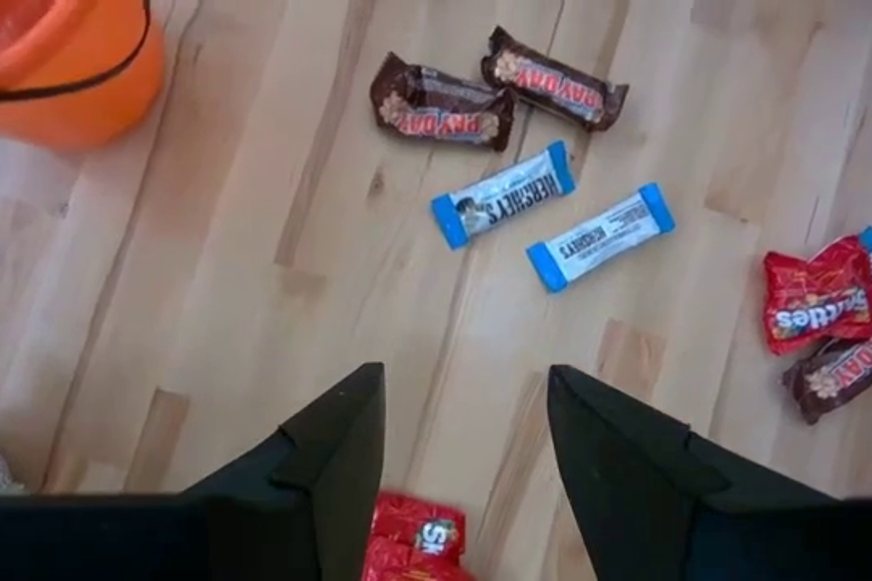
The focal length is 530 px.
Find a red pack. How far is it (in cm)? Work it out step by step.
Position in the image: (827, 300)
Edge pixels: (814, 256), (830, 337)
Size in pixels = √((830 - 814)² + (337 - 256)²) = 83 px
Real size ≈ 5.4 cm
Depth = focal length · real size / size in pixels = 530 · 5.4 / 83 = 34.5 cm
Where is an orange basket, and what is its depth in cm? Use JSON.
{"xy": [31, 70], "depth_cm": 20.1}
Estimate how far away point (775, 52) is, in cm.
36.6
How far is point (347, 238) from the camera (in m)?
0.337
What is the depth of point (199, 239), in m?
0.329
